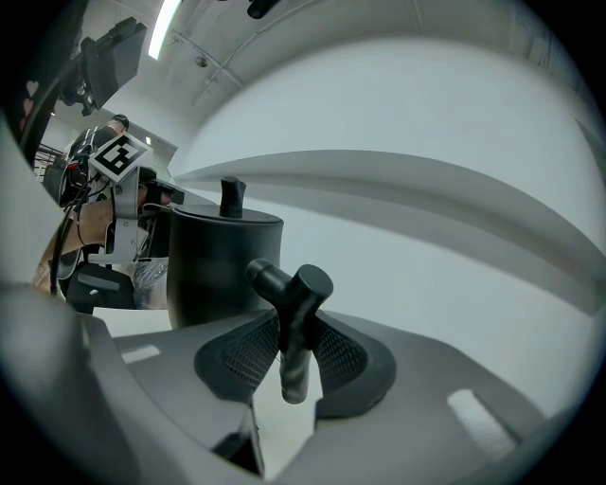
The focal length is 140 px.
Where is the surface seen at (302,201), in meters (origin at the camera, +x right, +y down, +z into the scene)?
(0.001, -0.169, 0.593)

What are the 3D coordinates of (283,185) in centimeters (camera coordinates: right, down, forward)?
(-9.1, -27.4, 67.1)

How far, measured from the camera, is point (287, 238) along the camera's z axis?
1.949ft

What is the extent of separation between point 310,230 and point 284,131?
16.89 inches

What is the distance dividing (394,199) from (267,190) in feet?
1.93

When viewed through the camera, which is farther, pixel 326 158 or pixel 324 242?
pixel 324 242

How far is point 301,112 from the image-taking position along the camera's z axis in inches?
19.06

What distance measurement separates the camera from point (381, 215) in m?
0.43

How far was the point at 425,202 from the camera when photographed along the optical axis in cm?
36.0

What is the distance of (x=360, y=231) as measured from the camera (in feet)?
1.49

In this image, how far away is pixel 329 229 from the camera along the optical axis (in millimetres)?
510

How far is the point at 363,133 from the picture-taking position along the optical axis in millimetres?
330

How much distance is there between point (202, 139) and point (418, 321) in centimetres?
248.0

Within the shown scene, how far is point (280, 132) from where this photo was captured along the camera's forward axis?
516mm

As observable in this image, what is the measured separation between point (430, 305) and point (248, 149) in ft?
3.12

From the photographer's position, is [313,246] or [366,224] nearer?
[366,224]

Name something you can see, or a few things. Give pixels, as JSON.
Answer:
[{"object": "T-shaped handle stub", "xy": [295, 285]}]

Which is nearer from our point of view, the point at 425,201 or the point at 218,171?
the point at 425,201
